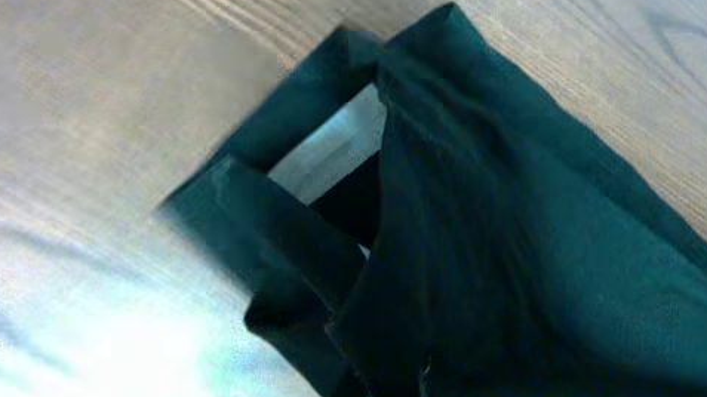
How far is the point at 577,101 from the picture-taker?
41.9 cm

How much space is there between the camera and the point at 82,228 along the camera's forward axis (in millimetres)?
326

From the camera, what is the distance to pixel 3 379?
303 mm

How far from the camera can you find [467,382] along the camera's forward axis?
338mm

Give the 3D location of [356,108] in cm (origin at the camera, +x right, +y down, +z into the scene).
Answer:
(0.3, -6.9, 37.3)

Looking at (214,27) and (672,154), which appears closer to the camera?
(214,27)

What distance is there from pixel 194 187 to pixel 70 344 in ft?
0.40

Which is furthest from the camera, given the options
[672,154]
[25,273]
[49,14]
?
[672,154]

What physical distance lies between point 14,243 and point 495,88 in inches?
14.26

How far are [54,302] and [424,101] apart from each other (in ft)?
0.94

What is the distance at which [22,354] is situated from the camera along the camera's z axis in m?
0.31

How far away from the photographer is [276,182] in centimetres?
35.3

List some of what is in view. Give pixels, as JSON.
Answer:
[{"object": "dark fabric", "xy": [590, 277]}]

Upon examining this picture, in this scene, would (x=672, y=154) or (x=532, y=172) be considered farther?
(x=672, y=154)

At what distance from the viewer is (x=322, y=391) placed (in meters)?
0.33

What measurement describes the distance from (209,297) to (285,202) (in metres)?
0.08

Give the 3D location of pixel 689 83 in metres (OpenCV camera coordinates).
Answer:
(0.338, -0.116, 0.451)

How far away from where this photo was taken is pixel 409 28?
0.40 m
